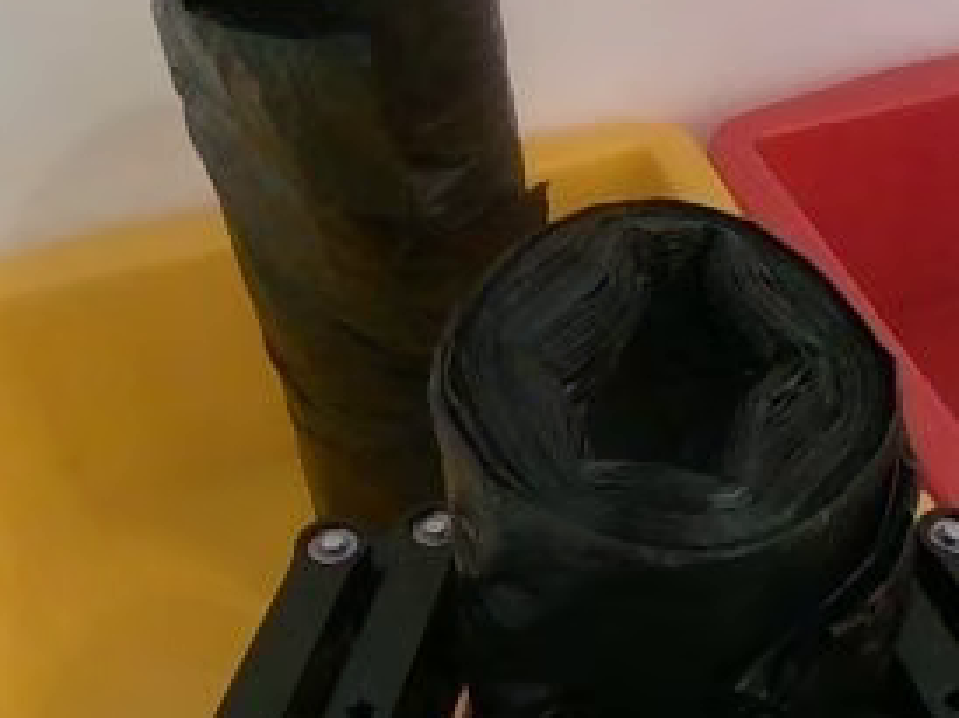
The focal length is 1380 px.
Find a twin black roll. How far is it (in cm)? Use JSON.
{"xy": [334, 120], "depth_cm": 17.9}
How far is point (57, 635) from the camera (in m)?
0.288
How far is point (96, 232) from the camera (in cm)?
29.2
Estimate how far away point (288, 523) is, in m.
0.310
